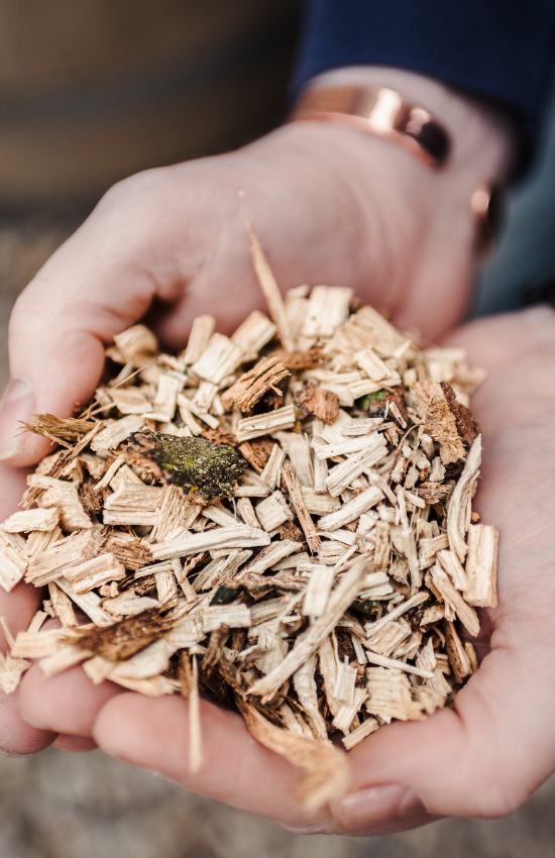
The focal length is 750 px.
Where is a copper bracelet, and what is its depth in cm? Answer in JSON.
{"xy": [378, 118], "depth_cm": 25.0}
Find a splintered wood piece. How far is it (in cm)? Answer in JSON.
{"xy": [313, 633], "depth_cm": 16.2}
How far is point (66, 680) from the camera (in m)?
0.155
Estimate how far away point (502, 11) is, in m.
0.251
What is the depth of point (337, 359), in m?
0.202
